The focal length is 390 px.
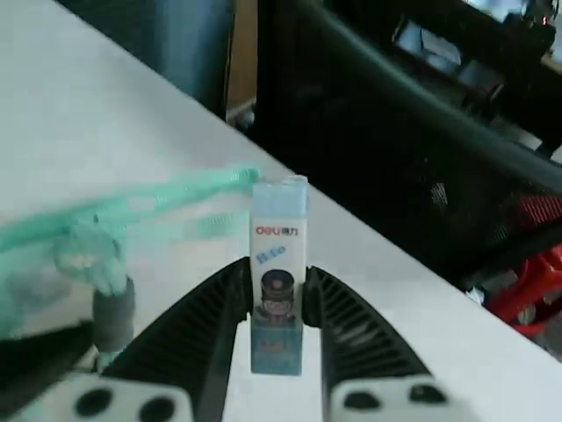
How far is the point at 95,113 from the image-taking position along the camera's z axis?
1.497 feet

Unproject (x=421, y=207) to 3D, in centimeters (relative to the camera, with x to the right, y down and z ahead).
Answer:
(16.9, -0.4, 51.1)

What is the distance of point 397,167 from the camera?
487 millimetres

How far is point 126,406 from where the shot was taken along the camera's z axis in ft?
0.233

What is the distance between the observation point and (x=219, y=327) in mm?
98

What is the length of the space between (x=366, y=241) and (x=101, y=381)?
413mm

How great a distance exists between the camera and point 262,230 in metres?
0.127

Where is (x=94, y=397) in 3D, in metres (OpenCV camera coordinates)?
(-0.036, 0.034, 0.073)

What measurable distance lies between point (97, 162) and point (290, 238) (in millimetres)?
358

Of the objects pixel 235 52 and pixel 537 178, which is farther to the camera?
pixel 235 52

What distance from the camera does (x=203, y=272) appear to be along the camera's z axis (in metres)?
0.380

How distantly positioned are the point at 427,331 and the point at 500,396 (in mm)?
91

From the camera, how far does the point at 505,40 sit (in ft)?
3.338

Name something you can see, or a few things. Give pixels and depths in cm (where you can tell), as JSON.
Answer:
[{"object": "pouch", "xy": [131, 207]}, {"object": "eraser", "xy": [278, 282], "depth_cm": 13.1}]

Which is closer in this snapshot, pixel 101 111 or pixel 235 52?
pixel 101 111

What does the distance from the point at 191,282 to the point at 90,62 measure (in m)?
0.332

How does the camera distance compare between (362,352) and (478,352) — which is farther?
(478,352)

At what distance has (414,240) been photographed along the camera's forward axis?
0.559m
